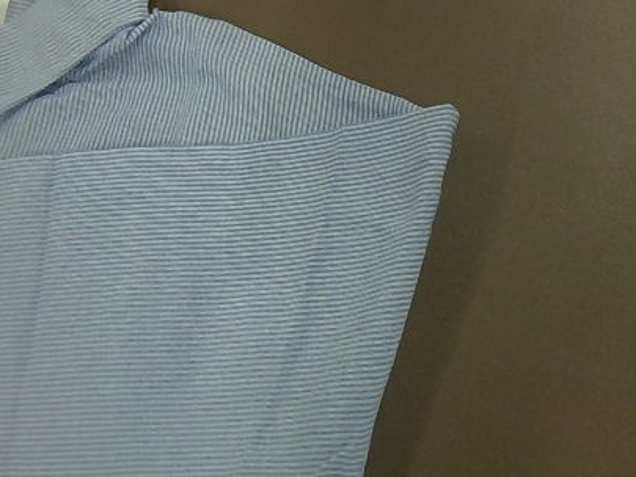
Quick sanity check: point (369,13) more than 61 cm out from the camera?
No

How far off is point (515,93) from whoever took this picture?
Approx. 33.7 cm

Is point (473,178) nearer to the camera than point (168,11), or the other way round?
Point (473,178)

